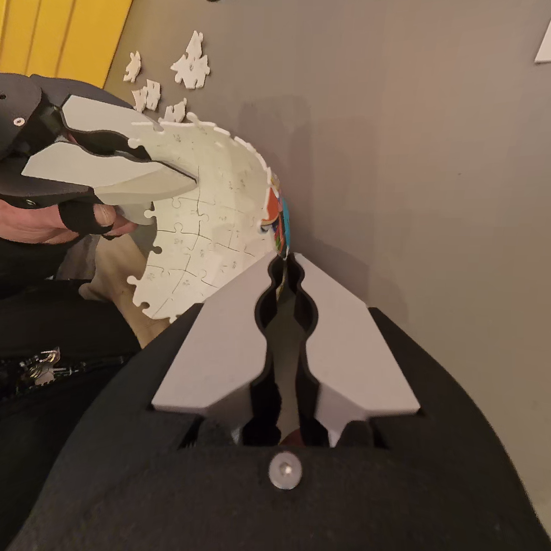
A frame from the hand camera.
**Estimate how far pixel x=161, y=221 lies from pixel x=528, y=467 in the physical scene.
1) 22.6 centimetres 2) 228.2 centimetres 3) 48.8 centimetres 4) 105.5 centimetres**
1)

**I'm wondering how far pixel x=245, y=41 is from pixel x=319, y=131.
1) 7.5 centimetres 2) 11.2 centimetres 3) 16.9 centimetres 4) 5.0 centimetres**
2)

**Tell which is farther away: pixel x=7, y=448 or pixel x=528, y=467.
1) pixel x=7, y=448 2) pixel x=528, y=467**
1)

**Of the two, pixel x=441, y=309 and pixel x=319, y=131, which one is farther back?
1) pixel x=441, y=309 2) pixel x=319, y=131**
2)

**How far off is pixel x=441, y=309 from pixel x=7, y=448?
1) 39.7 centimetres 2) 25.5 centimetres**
2)

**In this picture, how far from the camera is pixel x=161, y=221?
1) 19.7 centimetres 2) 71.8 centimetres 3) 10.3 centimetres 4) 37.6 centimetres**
1)

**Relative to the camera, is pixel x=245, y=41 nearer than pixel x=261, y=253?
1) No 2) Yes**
1)

